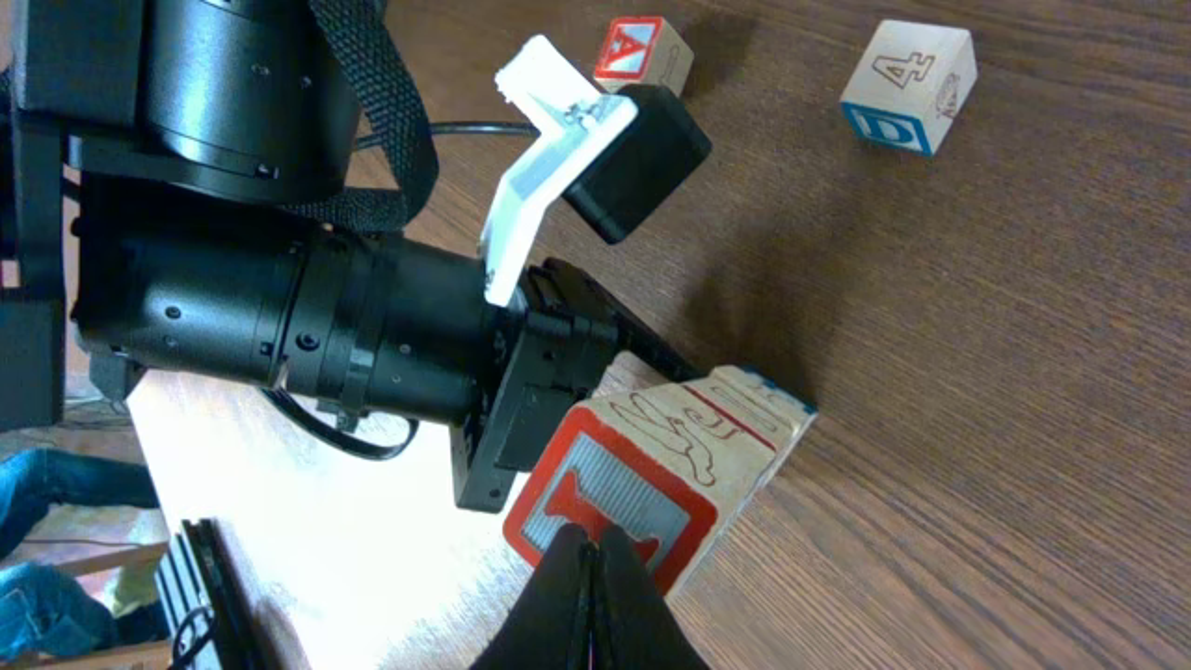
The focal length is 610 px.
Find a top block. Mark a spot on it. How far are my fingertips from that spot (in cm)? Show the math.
Where the fingertips would meet: pixel (589, 555), depth ≈ 9.5 cm
Top block: pixel (912, 82), depth ≈ 19.7 cm
Ahead = object depth - fingertip depth = 19.7 - 9.5 = 10.2 cm
Right of the fingertips ≈ 10.6 cm
Down from the fingertips ≈ -11.7 cm
Total distance = √(ahead² + right² + down²) = √(10.2² + 10.6² + (-11.7)²) = 18.8 cm
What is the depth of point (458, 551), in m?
0.322
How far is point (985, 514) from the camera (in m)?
0.190
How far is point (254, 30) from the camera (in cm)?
12.8
